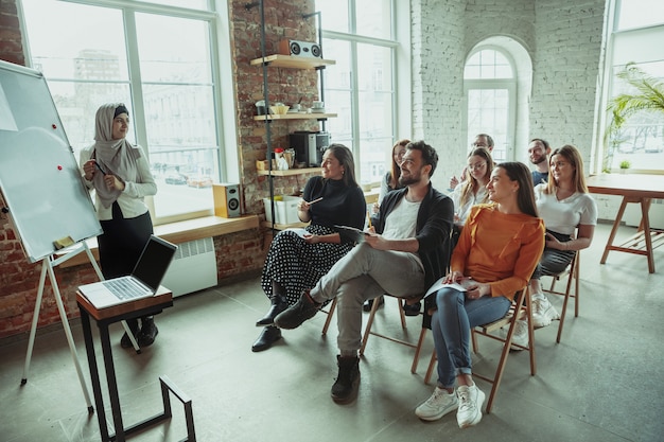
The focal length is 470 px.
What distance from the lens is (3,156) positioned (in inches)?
88.5

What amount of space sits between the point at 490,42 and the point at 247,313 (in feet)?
17.6

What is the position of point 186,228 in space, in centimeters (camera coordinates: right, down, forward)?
(-126, 6, 410)

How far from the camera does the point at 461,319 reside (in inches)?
89.2

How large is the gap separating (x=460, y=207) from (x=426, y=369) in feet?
4.31

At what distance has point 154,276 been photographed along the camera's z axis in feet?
6.69

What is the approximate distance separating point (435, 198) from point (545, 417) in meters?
1.24

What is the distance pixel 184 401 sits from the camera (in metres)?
2.08

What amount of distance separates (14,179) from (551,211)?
3.22 meters

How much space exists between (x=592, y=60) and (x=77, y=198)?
6403 millimetres

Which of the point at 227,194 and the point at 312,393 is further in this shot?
the point at 227,194

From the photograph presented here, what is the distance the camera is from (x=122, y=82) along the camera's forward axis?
3947 mm

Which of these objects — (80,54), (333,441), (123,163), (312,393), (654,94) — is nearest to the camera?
(333,441)

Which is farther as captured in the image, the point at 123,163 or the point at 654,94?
the point at 654,94

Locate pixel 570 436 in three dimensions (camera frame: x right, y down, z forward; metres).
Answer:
(1.08, 0.97, 2.14)

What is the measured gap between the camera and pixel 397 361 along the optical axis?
2.89m

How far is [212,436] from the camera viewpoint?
2.25m

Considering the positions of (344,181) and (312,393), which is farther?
(344,181)

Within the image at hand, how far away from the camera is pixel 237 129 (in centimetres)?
445

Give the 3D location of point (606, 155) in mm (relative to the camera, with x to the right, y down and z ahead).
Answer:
(3857, -925, 6668)

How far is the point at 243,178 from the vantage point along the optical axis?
14.8ft

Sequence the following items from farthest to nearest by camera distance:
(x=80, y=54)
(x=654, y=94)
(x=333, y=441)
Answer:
(x=654, y=94)
(x=80, y=54)
(x=333, y=441)

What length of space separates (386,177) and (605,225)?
403cm
